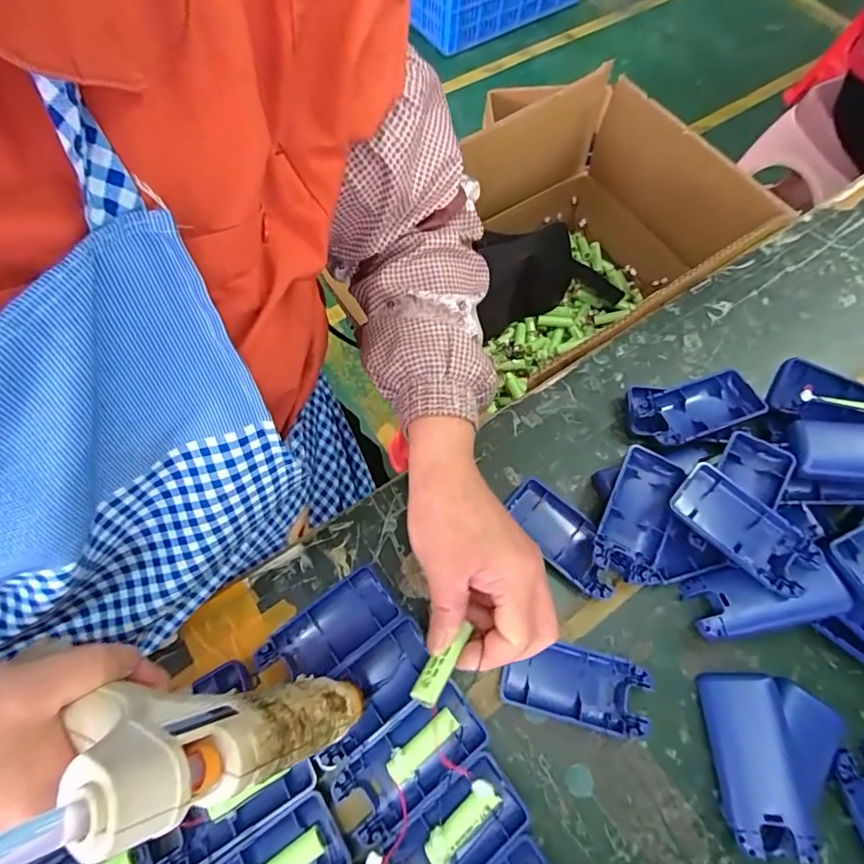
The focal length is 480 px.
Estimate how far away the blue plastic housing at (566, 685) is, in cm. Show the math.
Edges: (500, 679), (648, 720)
True size ≈ 9.9 cm
Apparent size = √((648 − 500)² + (720 − 679)²) = 154 px
Distance from the camera = focal length × true size ÷ apparent size = 480 × 9.9 ÷ 154 = 30.9 cm
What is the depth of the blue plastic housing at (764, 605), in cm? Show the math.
Edges: (695, 624), (849, 593)
True size ≈ 10.2 cm
Apparent size = √((849 − 695)² + (624 − 593)²) = 157 px
Distance from the camera = focal length × true size ÷ apparent size = 480 × 10.2 ÷ 157 = 31.2 cm
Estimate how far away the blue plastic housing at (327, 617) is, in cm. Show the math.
Edges: (258, 669), (376, 573)
True size ≈ 10.2 cm
Apparent size = √((376 − 258)² + (669 − 573)²) = 152 px
Distance from the camera = focal length × true size ÷ apparent size = 480 × 10.2 ÷ 152 = 32.2 cm
